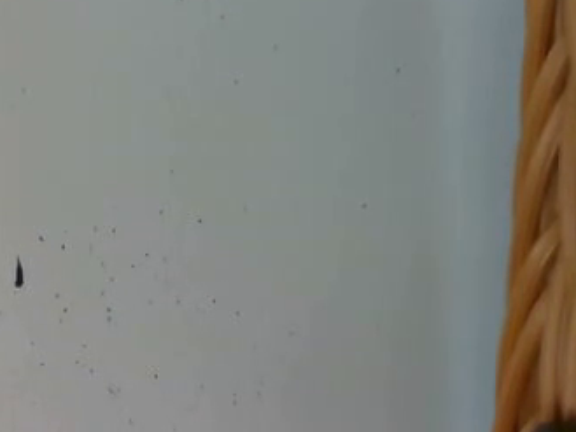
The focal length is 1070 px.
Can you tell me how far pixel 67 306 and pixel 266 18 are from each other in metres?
0.085

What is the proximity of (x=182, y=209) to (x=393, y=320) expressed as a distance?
0.227 ft

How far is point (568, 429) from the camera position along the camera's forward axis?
140 mm

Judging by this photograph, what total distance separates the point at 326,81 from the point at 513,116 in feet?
0.224

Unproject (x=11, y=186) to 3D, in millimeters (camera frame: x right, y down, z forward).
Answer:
(-61, -7, 235)

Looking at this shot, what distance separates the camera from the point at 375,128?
28.3cm

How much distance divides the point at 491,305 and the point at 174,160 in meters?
0.108

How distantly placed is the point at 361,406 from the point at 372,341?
0.055ft

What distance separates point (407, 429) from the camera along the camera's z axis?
0.951 ft

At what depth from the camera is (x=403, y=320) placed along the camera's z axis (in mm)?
289

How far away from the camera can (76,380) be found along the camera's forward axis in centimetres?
24.4

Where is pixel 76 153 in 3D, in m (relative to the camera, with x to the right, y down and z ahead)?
(-0.048, -0.014, 0.242)

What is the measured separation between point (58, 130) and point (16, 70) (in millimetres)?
16

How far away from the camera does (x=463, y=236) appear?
0.988 ft

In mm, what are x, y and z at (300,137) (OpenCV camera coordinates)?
(3, -20, 269)

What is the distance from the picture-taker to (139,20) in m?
0.247

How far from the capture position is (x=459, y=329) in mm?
300

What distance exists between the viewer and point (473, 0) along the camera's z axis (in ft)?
0.998
